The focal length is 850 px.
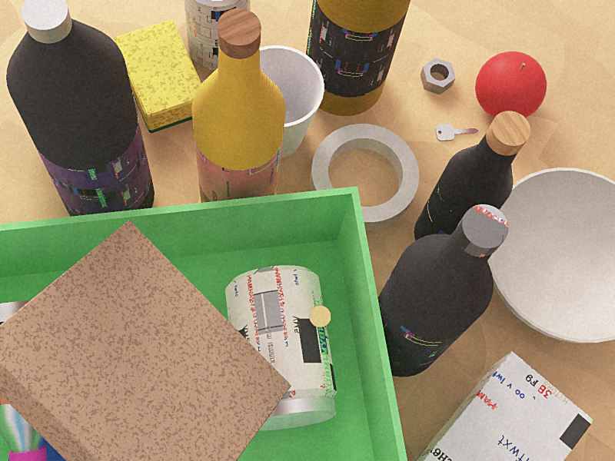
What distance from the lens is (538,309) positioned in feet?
2.750

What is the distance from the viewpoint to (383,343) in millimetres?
697

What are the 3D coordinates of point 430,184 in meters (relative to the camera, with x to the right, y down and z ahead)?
(0.128, -0.047, 0.885)

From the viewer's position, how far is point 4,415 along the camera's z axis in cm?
69.8

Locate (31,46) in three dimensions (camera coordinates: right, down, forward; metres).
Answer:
(-0.189, -0.126, 0.584)

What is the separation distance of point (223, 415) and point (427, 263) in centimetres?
19.0

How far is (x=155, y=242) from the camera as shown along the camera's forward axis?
2.573 feet

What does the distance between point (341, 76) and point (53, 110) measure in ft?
1.035

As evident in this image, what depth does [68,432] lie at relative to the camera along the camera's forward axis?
0.564 metres

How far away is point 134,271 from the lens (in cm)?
65.5

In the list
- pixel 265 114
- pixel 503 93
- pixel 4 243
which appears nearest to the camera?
pixel 265 114

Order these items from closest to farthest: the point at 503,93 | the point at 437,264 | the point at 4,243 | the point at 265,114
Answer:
the point at 437,264
the point at 265,114
the point at 4,243
the point at 503,93

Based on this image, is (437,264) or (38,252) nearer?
(437,264)

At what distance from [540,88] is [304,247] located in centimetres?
29.1

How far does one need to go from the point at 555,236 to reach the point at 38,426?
1.770ft

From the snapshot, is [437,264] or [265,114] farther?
[265,114]

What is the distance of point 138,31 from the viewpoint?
0.880 metres

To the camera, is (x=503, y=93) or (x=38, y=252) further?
(x=503, y=93)

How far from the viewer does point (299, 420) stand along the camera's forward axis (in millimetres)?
739

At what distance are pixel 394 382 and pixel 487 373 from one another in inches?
3.46

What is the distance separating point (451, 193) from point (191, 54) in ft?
1.131

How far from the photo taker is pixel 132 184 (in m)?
0.760

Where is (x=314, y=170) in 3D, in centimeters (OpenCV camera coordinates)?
(0.7, -6.0, 85.4)
